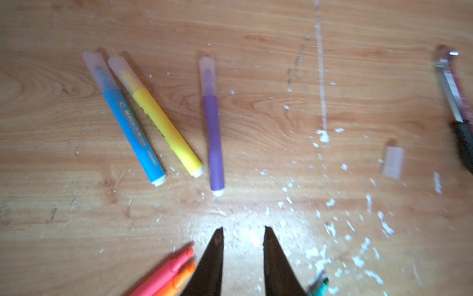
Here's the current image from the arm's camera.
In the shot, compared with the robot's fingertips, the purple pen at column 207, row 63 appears higher.
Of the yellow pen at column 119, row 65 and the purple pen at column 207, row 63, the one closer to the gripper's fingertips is the purple pen.
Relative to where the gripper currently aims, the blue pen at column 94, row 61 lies 13.7 centimeters left and 8.1 centimeters up.
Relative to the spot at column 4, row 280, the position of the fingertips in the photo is higher.
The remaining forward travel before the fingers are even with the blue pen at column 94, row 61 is 11.3 centimeters.
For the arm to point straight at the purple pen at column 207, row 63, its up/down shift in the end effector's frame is 7.9 centimeters up.
